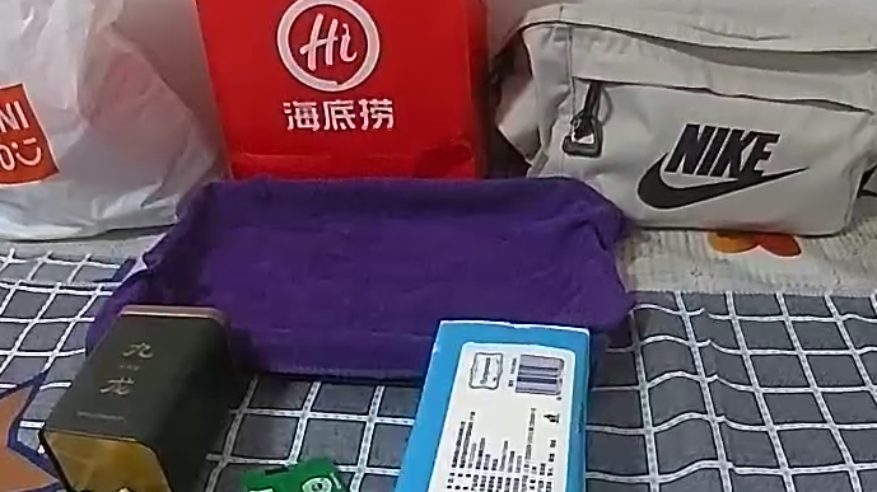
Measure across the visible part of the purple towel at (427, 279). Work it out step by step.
Actual span ≈ 36.0 cm
Endpoints: (123, 281), (621, 278)
Span in the image = sqrt((621 - 123)^2 + (281 - 278)^2) = 498 px
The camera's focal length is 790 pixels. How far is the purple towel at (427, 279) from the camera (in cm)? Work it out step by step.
Distance = focal length * actual span / span in the image = 790 * 36.0 / 498 = 57.1 cm
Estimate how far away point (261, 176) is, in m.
0.698
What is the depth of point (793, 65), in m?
0.569
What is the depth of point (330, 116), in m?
0.648
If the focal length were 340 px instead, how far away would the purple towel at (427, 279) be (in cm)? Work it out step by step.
Distance = focal length * actual span / span in the image = 340 * 36.0 / 498 = 24.6 cm
